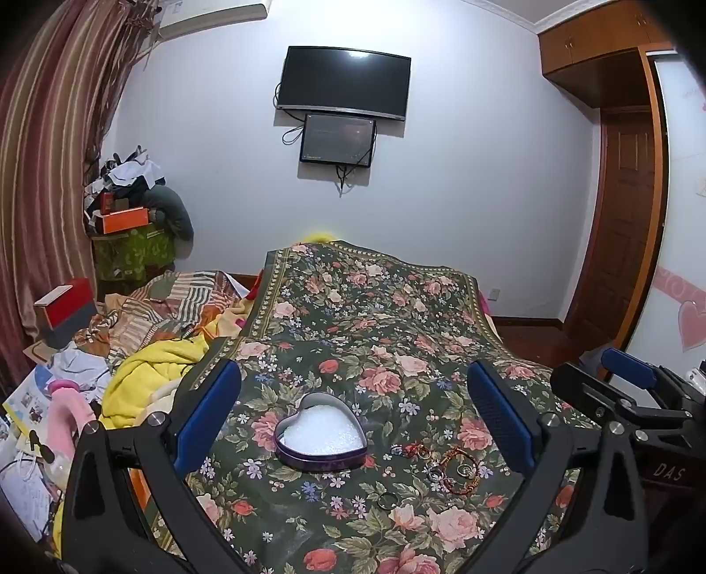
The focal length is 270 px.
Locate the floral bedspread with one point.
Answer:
(375, 318)

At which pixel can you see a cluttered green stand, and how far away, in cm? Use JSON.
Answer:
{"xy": [133, 252], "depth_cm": 107.3}

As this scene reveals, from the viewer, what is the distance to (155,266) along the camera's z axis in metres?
1.024

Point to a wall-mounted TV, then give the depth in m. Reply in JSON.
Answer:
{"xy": [344, 84], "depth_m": 1.197}

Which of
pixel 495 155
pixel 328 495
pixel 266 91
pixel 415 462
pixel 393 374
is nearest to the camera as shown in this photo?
pixel 328 495

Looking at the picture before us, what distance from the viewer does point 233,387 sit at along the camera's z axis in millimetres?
100

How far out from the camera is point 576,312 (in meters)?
1.638

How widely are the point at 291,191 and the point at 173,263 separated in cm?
95.9

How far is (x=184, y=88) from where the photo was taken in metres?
1.138

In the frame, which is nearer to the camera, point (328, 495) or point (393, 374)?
point (328, 495)

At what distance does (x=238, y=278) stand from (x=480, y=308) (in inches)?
36.20

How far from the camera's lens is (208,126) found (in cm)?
126.9

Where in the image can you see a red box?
(66, 305)

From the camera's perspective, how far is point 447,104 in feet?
4.295

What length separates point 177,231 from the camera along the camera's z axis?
54.86 inches

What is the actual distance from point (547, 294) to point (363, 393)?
2.178m

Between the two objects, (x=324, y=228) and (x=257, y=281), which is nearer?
(x=257, y=281)

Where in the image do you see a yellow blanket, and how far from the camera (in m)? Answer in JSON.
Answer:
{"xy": [150, 380], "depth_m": 0.338}

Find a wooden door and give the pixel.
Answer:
(618, 221)

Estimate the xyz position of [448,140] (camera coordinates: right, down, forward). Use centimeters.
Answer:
(56.3, -86.1, 139.6)

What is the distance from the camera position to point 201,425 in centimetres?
7.2

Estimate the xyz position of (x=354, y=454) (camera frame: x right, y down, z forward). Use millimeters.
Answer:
(0, 173, 238)

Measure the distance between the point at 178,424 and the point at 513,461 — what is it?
107 mm
